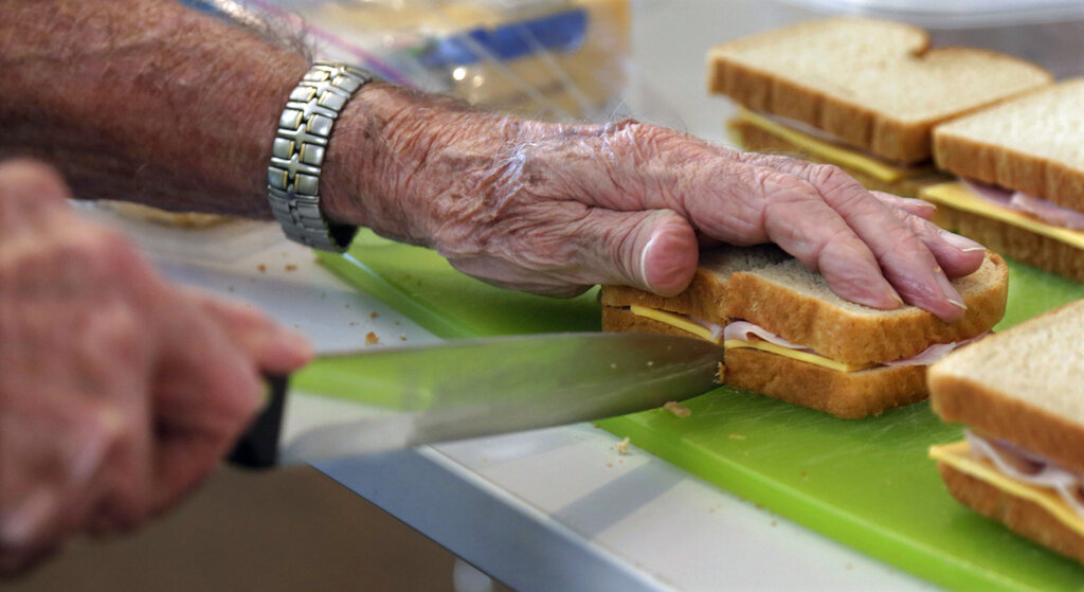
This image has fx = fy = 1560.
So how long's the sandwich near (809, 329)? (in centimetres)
13 cm
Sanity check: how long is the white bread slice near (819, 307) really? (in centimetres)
13 cm
